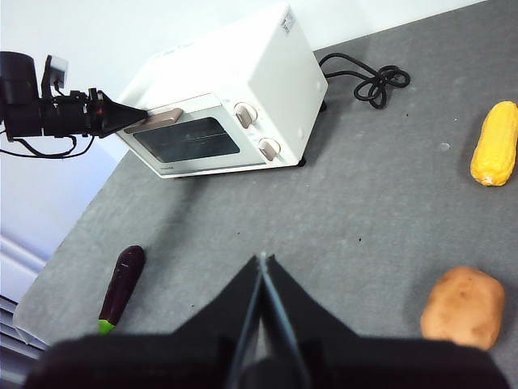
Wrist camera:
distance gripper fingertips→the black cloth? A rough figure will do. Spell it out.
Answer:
not in the image
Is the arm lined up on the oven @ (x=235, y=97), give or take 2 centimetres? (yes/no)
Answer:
no
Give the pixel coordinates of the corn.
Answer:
(x=494, y=144)
